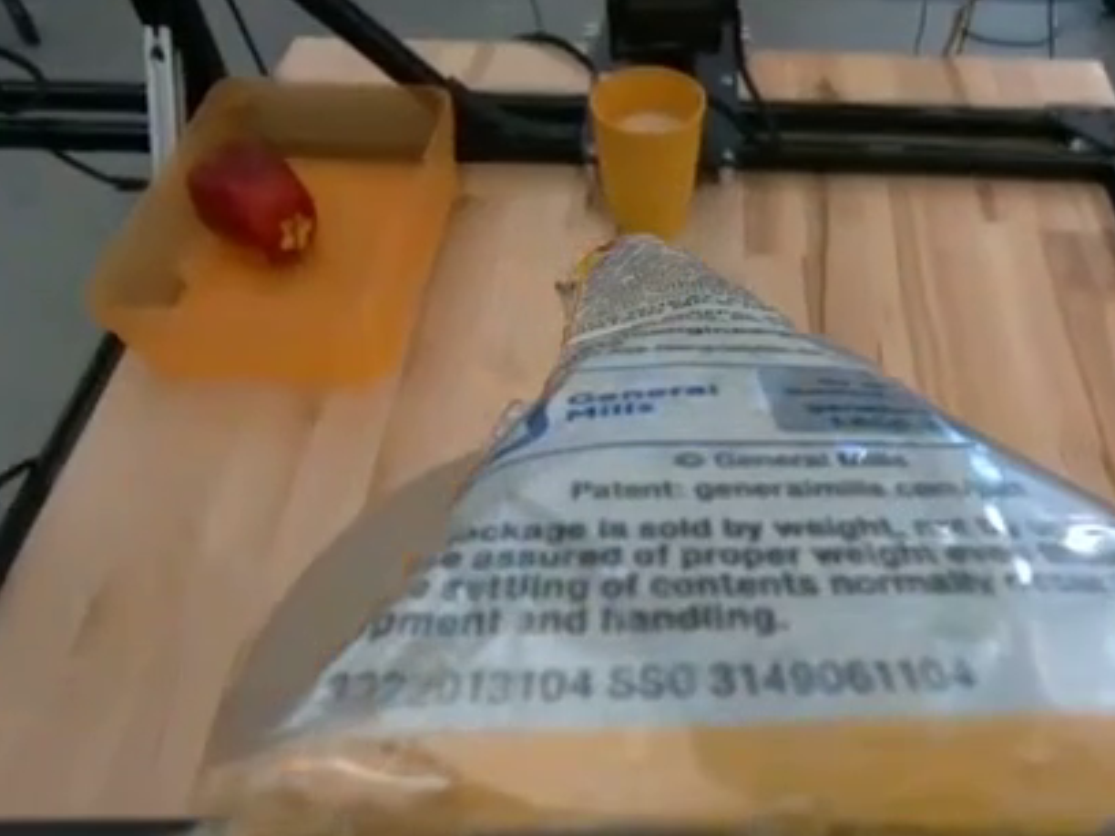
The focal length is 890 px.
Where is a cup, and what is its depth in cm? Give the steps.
Position in the image: (649, 96)
Edges: (597, 151), (698, 151)
Span in the image = 698 − 597 = 101 px
Physical span ≈ 7.0 cm
Distance from the camera = focal length × physical span ÷ span in the image = 890 × 7.0 ÷ 101 = 61.7 cm
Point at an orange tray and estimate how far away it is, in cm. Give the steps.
Position in the image: (222, 315)
Edges: (126, 221), (439, 242)
Span in the image = √((439 − 126)² + (242 − 221)²) = 314 px
Physical span ≈ 20.6 cm
Distance from the camera = focal length × physical span ÷ span in the image = 890 × 20.6 ÷ 314 = 58.4 cm
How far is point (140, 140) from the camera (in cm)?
73.6
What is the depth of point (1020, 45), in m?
2.40
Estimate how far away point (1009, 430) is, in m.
0.57
